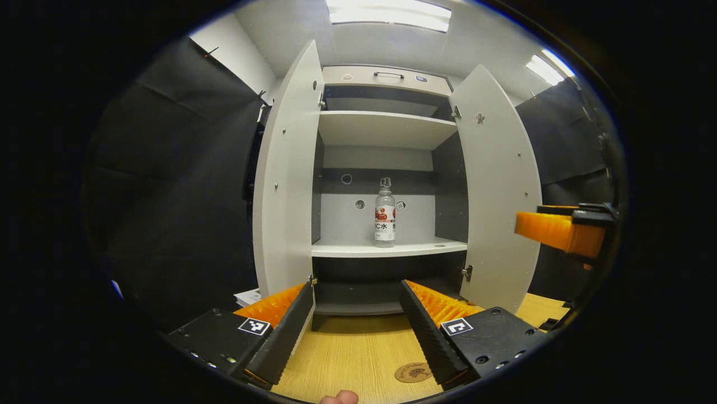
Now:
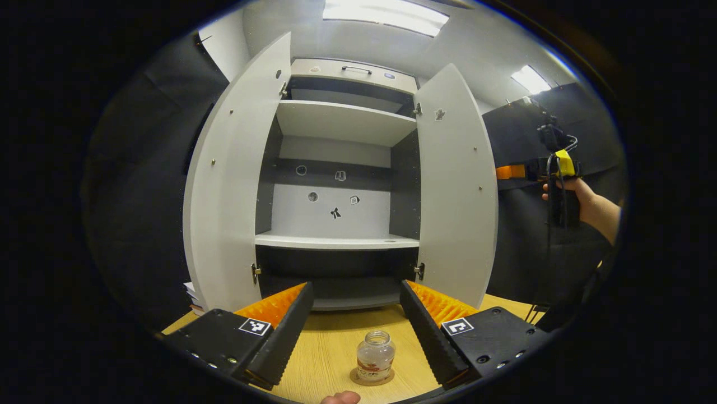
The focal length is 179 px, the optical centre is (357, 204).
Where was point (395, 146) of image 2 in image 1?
[436, 149]
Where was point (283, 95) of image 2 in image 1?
[322, 106]
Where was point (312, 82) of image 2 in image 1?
[347, 90]
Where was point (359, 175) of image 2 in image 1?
[404, 181]
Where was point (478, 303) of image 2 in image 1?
[517, 303]
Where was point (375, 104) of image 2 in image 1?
[410, 109]
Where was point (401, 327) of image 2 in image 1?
hidden
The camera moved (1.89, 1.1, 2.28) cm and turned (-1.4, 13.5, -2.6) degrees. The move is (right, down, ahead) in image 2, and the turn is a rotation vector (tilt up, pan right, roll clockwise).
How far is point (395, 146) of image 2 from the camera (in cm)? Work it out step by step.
Same point in image 1: (436, 149)
Lens distortion: too large to triangulate
Depth by eye ≈ 70.0 cm
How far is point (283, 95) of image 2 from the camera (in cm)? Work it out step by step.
Same point in image 1: (322, 106)
Lens distortion: too large to triangulate
Depth by eye ≈ 43.2 cm
